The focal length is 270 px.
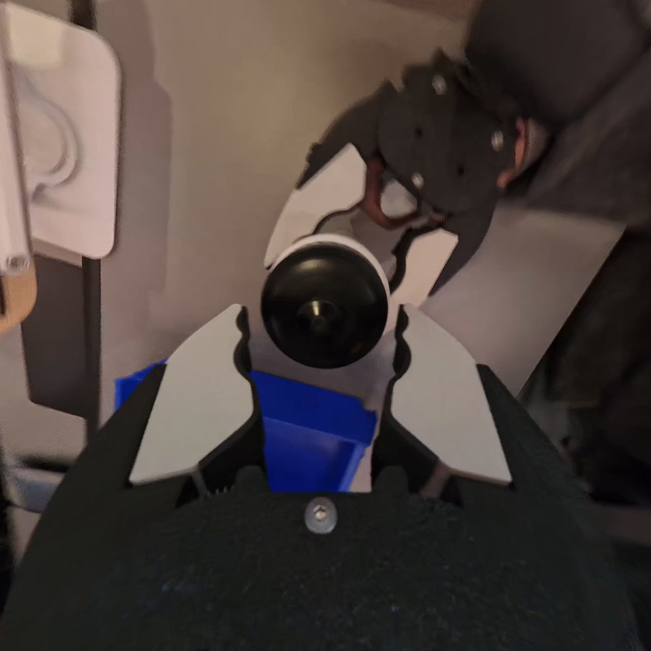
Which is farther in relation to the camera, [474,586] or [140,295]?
[140,295]

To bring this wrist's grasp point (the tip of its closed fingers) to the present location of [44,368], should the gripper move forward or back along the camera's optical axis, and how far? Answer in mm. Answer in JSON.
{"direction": "forward", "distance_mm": 274}

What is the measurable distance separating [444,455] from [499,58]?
0.350 ft

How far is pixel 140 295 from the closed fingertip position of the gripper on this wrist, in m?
0.330

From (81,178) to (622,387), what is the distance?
688 mm

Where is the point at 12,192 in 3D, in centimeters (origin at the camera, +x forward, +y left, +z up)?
(19.9, 22.8, 9.7)

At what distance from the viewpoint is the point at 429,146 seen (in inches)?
5.76

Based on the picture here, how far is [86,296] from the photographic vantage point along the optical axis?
0.370 m

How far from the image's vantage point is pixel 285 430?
0.419 metres

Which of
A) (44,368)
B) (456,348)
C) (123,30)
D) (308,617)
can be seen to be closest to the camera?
(308,617)

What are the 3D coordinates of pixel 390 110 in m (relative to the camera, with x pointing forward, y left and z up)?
(0.142, -0.034, 0.112)

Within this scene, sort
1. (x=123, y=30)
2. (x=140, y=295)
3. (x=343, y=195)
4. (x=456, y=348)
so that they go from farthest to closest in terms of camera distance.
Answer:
(x=140, y=295)
(x=123, y=30)
(x=343, y=195)
(x=456, y=348)

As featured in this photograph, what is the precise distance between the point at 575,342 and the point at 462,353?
15.08 inches

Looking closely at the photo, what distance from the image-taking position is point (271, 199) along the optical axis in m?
0.309

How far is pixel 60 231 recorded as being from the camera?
338 mm

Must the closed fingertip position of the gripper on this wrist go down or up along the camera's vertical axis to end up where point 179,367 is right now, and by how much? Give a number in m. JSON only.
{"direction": "down", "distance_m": 0.023}

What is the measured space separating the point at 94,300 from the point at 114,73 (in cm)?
26.0

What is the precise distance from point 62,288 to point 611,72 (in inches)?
20.60

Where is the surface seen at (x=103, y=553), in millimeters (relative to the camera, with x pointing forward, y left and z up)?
(47, 39, -40)

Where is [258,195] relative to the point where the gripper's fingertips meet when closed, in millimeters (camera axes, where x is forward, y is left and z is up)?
(166, 75, 137)

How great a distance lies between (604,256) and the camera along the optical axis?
30.1 cm

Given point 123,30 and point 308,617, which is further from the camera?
point 123,30

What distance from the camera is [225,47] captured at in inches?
10.45

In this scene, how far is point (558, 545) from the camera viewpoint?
1.91 inches

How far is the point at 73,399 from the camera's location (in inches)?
17.06

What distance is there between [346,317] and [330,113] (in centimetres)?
25.9

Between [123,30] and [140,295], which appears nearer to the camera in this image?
[123,30]
